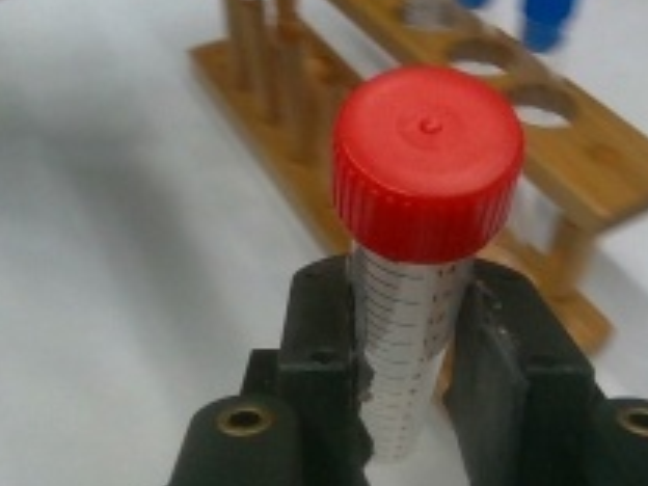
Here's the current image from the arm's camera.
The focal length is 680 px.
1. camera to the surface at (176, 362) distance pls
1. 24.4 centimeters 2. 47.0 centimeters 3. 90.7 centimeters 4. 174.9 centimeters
1
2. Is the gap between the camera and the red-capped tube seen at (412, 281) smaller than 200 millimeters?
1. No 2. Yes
2
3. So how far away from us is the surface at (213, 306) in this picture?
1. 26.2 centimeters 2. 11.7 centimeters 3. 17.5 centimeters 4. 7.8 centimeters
1
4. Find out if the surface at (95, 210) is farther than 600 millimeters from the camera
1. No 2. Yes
1
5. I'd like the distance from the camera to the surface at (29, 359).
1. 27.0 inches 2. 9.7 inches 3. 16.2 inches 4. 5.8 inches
2
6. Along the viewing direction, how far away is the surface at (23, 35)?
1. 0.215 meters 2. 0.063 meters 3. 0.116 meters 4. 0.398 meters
4
